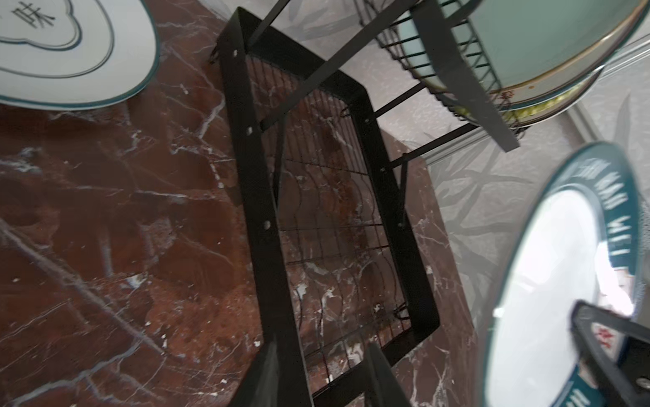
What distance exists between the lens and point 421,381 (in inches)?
17.98

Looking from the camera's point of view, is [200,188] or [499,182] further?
[499,182]

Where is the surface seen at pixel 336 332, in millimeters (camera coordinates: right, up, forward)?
(14, -155, 360)

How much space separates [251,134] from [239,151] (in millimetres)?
27

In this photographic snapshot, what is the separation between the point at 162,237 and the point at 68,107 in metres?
0.116

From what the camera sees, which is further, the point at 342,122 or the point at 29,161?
the point at 342,122

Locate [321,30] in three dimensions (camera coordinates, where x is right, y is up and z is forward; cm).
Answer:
(-0.7, 29.0, 49.6)

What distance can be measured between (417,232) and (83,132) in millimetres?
599

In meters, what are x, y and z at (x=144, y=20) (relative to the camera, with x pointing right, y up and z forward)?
(-0.189, 0.179, 0.288)

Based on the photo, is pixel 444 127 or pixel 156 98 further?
pixel 444 127

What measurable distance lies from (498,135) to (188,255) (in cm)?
30.6

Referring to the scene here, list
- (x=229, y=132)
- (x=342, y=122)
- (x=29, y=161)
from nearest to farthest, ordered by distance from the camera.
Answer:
(x=29, y=161) → (x=229, y=132) → (x=342, y=122)

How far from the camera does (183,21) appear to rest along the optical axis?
352 millimetres

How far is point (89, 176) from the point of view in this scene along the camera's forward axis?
0.225 metres

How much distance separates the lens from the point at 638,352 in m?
0.210

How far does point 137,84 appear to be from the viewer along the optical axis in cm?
25.7

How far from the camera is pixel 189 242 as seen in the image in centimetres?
26.4

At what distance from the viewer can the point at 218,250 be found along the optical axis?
0.926 feet

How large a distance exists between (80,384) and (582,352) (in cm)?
35.5

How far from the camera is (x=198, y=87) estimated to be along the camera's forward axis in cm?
33.4

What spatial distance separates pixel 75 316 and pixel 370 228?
15.99 inches

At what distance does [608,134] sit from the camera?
0.633 metres

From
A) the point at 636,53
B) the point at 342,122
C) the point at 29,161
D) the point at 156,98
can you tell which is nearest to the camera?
the point at 29,161
